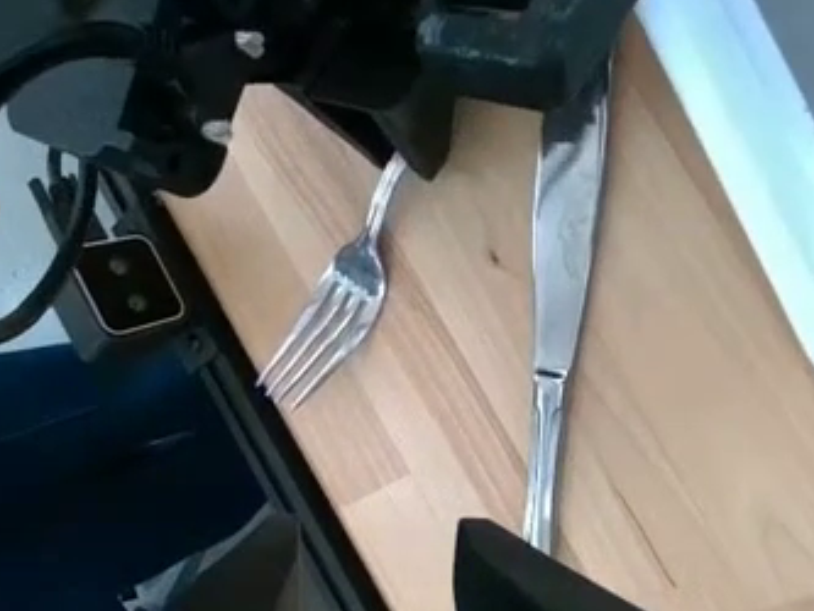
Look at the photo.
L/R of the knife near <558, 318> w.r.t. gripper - right
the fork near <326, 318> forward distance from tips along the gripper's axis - 21.8 cm
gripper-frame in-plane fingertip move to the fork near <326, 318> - 0.5 cm left; 2.1 cm down
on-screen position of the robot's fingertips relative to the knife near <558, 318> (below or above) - below
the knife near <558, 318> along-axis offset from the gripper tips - 16.0 cm
